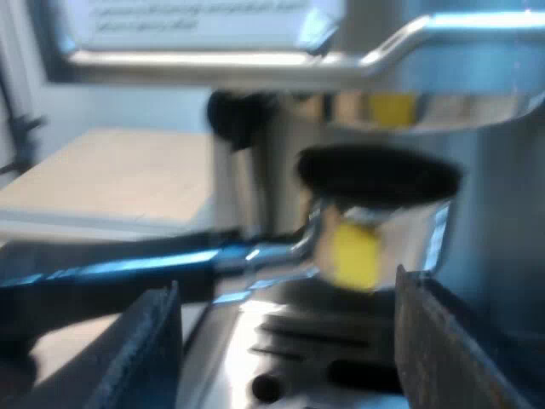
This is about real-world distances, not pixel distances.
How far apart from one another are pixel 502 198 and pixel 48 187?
1.619ft

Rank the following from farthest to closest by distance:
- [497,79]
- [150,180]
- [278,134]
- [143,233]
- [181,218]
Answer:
[150,180] → [181,218] → [143,233] → [278,134] → [497,79]

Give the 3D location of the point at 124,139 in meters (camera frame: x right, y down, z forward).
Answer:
(-0.205, -0.098, 0.690)

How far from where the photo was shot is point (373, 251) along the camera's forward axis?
0.17m

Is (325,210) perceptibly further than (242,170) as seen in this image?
No

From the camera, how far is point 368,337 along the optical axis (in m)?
0.28

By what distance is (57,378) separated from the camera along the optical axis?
76 mm

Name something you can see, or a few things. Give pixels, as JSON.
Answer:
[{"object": "holder", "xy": [383, 230]}]

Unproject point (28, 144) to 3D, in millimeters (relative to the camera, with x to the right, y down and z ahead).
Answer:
(-383, -106, 800)

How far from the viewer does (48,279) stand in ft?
0.52

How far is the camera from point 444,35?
115mm

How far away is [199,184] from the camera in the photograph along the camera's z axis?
569mm

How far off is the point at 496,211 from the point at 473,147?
37 millimetres

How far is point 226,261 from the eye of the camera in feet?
0.59

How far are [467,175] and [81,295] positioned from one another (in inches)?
6.98

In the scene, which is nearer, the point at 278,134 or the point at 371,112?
the point at 371,112

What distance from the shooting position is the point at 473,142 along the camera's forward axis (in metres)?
0.24

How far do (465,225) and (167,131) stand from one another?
0.52 metres
